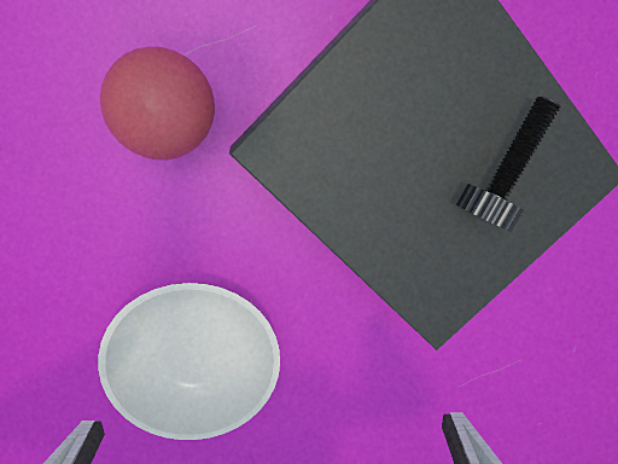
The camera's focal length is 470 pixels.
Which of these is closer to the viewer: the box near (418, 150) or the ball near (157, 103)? the ball
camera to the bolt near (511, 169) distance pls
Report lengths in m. 0.184 metres
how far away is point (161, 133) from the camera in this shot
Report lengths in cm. 17.0 centimetres
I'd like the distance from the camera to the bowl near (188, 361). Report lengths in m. 0.237 metres
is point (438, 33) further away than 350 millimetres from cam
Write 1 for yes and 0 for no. 0
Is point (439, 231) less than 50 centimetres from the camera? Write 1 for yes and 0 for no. 1
